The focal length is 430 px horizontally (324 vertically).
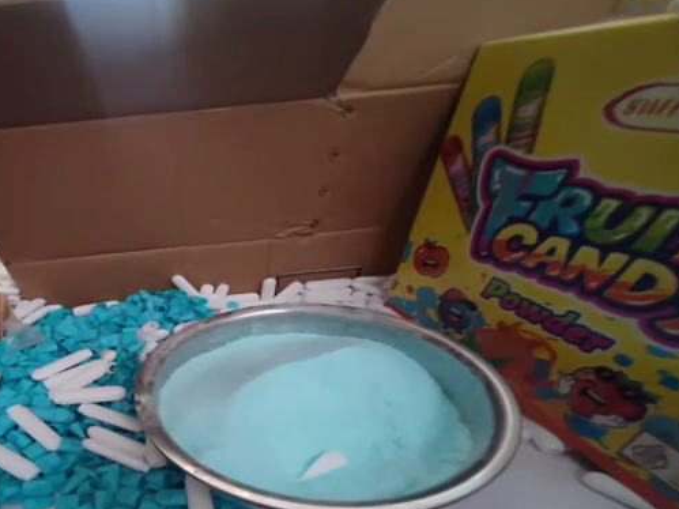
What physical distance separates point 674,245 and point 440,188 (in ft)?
0.925

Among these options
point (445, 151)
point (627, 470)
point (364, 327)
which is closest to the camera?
point (627, 470)

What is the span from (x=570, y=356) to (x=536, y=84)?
13.77 inches

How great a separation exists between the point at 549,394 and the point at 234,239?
469 mm

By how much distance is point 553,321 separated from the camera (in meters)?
0.540

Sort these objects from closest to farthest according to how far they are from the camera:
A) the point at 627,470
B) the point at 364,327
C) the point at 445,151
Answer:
the point at 627,470
the point at 364,327
the point at 445,151

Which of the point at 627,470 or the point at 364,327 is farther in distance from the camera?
the point at 364,327

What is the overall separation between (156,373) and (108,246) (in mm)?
299

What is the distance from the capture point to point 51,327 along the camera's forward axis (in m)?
0.543

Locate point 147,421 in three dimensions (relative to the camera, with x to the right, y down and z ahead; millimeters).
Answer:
(-169, 206, 346)

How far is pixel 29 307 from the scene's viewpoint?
1.951 feet

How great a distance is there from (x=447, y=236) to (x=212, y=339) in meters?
0.354

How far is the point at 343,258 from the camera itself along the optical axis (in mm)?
817

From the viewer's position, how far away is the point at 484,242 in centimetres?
61.4

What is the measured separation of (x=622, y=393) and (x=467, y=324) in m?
0.189

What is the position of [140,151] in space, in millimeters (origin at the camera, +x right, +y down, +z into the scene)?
(-242, -175, 533)

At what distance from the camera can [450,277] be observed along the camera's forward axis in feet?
2.197

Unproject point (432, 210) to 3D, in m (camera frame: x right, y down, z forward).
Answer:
(0.111, -0.070, 0.701)

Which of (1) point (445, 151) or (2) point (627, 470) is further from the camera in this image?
(1) point (445, 151)

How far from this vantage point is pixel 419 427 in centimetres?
47.1

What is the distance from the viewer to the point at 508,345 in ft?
1.951

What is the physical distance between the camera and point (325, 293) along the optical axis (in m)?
0.789
